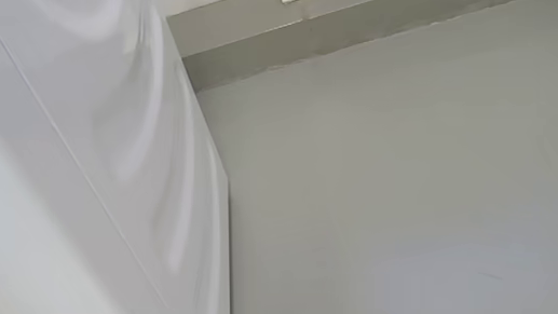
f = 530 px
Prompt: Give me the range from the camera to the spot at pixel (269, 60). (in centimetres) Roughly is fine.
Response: 92 centimetres

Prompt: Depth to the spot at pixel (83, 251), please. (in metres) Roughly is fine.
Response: 0.27 metres

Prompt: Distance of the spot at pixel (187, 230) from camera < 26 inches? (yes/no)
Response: Yes

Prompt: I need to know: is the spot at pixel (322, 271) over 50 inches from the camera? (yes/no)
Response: No

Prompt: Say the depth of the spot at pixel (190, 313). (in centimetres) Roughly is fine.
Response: 40 centimetres

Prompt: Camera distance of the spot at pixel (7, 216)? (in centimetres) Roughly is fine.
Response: 25 centimetres

